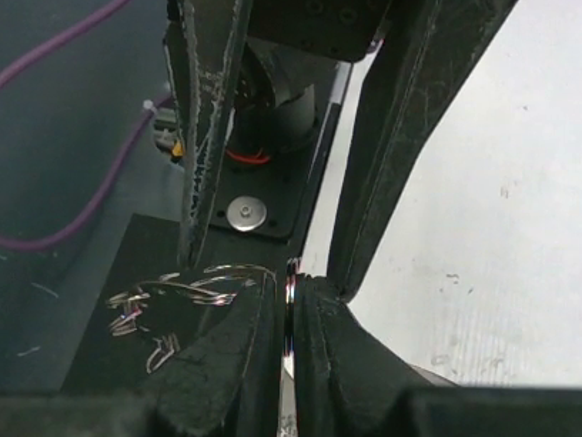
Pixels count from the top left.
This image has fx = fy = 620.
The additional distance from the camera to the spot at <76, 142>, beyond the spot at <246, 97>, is 4 inches.
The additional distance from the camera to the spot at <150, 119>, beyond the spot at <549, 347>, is 4 inches.
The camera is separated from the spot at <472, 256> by 18 inches.
